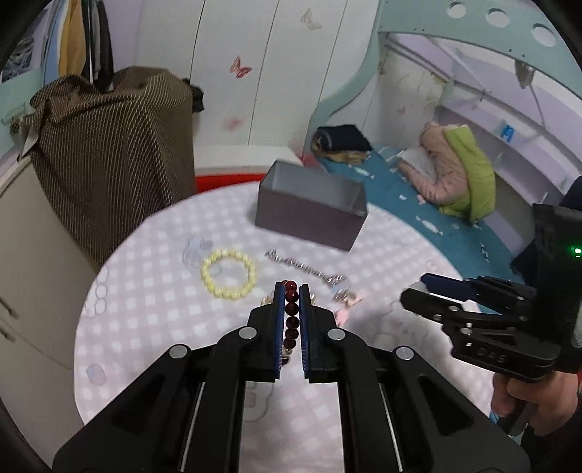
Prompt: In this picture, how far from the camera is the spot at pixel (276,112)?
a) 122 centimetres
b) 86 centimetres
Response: a

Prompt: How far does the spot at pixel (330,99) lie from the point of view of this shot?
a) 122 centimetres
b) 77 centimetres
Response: a

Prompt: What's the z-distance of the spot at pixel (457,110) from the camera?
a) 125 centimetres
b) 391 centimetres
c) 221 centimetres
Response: a

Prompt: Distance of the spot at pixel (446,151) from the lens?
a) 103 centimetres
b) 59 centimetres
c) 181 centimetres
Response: a

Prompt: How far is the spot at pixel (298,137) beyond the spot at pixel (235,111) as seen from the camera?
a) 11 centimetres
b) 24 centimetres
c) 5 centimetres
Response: b

